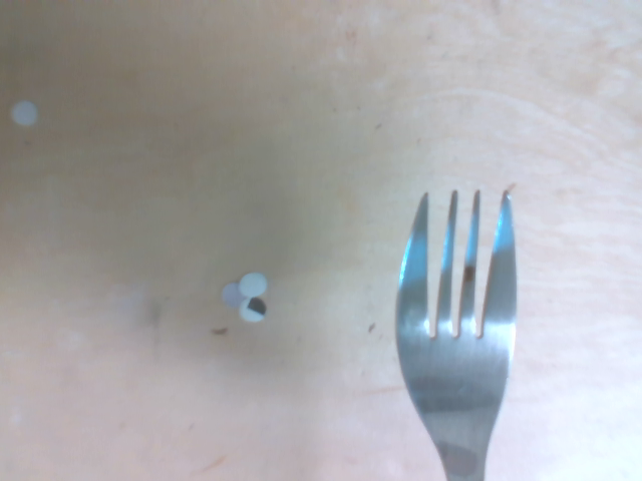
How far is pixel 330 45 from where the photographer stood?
0.206m

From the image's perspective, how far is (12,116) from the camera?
20.3cm

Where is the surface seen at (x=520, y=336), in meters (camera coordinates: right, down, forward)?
(0.068, 0.035, 0.210)

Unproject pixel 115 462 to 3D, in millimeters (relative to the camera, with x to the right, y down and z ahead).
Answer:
(-69, 76, 205)

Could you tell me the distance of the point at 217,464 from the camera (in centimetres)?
20.6

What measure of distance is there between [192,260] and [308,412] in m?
0.065

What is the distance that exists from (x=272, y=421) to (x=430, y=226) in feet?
0.281

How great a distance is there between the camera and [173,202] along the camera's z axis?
205 millimetres

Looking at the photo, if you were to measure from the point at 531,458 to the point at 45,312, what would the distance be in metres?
0.171

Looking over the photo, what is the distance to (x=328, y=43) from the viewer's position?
8.12 inches

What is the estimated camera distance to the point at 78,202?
20.4cm

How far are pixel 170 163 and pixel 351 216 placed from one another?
64mm

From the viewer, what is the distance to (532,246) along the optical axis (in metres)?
0.210

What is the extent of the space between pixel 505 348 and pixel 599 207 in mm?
58

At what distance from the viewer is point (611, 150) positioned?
21.1cm

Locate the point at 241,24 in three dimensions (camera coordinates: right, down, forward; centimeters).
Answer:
(-2.7, -7.1, 20.5)

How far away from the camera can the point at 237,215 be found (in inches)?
8.11

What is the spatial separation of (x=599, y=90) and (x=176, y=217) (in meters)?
0.151
